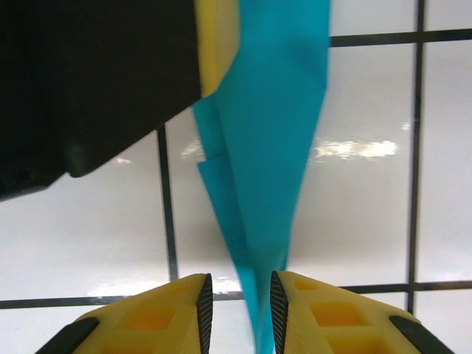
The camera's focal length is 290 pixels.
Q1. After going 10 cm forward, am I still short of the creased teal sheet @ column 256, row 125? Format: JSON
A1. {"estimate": false}

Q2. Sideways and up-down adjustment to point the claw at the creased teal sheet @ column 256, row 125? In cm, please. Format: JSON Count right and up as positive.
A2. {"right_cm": 1, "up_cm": 4}

